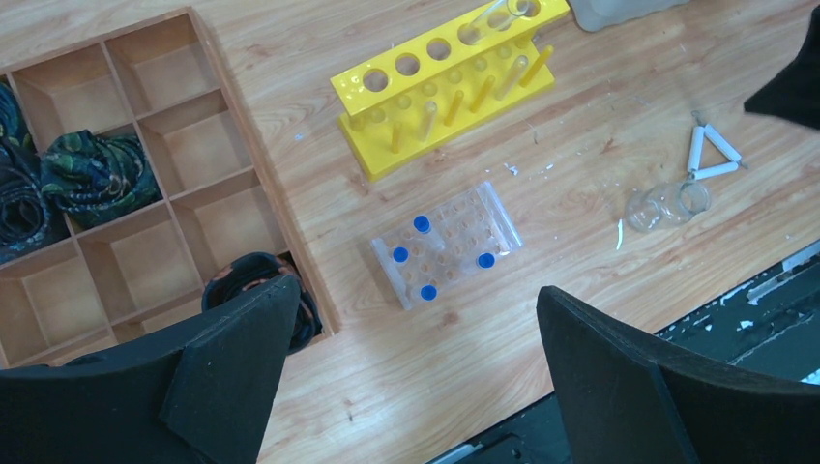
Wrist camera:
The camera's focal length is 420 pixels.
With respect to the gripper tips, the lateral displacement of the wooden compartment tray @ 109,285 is two hundred eighty-four millimetres to the left.
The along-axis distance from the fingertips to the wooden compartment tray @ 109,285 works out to one hundred twenty-two millimetres.
